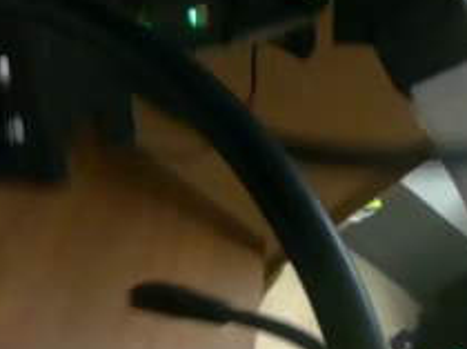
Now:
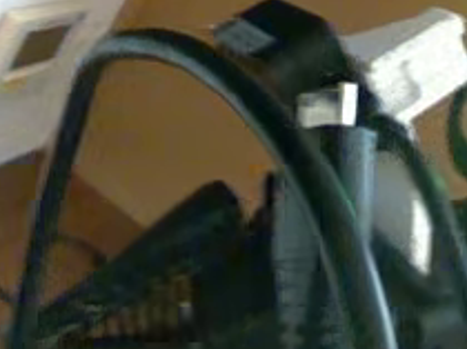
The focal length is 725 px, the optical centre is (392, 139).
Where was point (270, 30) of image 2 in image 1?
moved
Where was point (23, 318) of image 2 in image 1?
moved
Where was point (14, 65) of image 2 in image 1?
out of view
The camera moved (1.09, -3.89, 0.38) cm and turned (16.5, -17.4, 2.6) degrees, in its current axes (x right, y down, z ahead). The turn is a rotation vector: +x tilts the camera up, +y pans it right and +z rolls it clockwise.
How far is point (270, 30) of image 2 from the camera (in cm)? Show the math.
Match in image 1: it moved, so can't triangulate
Depth by eye ~ 18.9 cm
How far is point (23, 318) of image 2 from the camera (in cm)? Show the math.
Match in image 1: it moved, so can't triangulate
Depth by eye ~ 20.4 cm
